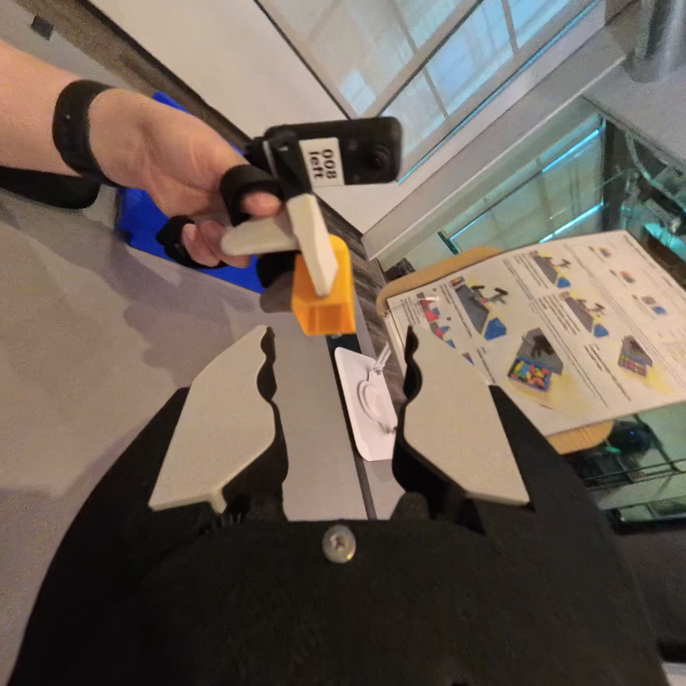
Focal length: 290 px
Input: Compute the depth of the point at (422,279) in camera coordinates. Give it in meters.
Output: 0.52 m
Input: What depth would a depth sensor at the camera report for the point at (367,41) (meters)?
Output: 2.26 m
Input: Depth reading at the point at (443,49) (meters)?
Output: 2.42 m
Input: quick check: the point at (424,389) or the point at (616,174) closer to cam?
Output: The point at (424,389)
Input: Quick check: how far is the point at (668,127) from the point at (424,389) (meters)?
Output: 3.54 m
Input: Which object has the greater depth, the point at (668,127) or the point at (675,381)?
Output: The point at (668,127)
